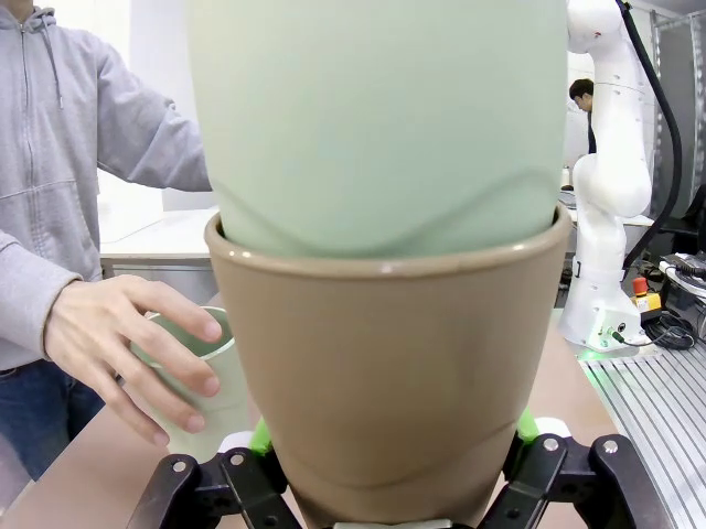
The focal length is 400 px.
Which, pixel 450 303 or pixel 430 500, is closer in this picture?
pixel 450 303

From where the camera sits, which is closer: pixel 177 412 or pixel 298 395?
pixel 298 395

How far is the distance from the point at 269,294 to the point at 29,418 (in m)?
0.780

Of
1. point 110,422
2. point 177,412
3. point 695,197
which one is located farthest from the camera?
point 695,197

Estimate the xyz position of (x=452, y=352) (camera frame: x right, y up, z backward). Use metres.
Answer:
(0.016, -0.013, -0.062)

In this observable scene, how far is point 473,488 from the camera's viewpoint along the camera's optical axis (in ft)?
0.284

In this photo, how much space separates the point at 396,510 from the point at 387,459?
2.0 centimetres

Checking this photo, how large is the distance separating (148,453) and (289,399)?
0.377m

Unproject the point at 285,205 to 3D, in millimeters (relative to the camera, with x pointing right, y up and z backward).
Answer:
(-11, 10, -61)

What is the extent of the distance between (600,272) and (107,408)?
881mm

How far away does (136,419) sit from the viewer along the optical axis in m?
0.226

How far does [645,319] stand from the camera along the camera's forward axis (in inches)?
31.16

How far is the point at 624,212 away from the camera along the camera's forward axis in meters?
0.623

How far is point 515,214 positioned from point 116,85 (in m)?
0.606

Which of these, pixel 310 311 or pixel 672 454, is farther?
pixel 672 454

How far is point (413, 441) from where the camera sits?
0.072 meters

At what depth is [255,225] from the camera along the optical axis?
0.213ft

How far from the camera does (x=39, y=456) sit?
1.764ft

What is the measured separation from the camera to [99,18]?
1433 millimetres

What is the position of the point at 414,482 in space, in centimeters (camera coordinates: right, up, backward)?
(1.3, -4.6, -7.8)

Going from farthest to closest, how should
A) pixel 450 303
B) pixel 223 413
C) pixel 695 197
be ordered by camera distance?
pixel 695 197 → pixel 223 413 → pixel 450 303

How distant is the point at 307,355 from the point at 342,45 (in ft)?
0.158

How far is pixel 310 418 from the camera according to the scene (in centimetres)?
7.4
